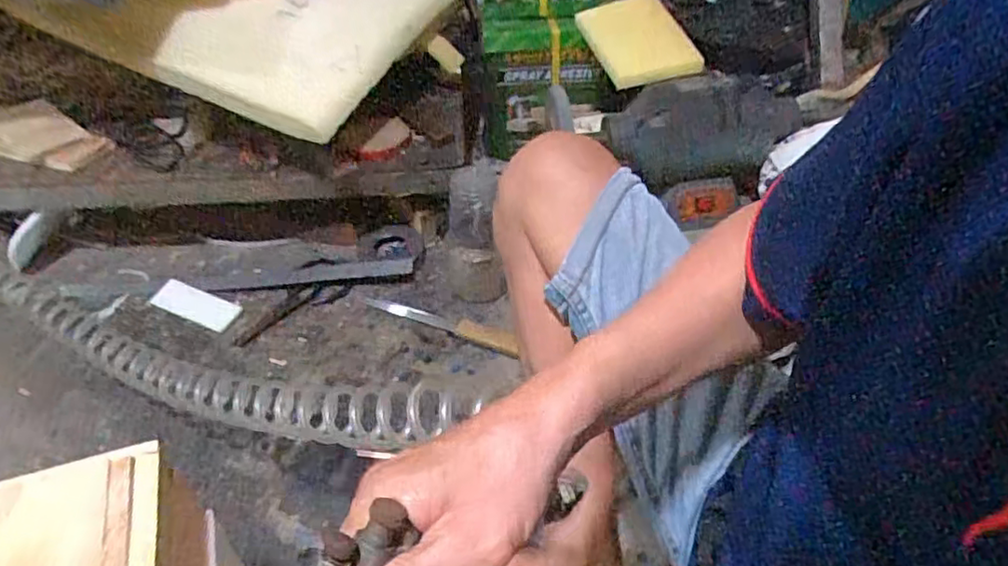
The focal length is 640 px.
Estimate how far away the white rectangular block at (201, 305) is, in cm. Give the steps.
Edge pixels: (158, 290), (233, 321)
True span: about 12.7 cm
Span in pixels = sqrt((233 - 158)^2 + (321 - 290)^2) = 81 px
Depth = focal length * true span / span in pixels = 640 * 12.7 / 81 = 100.3 cm
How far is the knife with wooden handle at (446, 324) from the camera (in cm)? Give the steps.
Edge pixels: (363, 297), (519, 353)
True span: about 25.3 cm
Span in pixels = sqrt((519 - 363)^2 + (353 - 297)^2) = 166 px
Depth = focal length * true span / span in pixels = 640 * 25.3 / 166 = 97.5 cm
